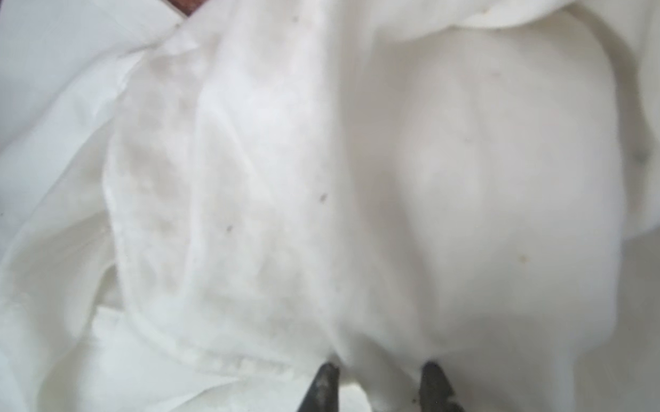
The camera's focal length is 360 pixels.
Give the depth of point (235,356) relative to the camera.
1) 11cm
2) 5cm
1
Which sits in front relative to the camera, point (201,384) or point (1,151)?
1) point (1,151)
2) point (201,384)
2
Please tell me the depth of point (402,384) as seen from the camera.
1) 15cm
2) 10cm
2
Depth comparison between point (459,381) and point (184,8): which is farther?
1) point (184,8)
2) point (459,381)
1
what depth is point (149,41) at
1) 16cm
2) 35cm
1
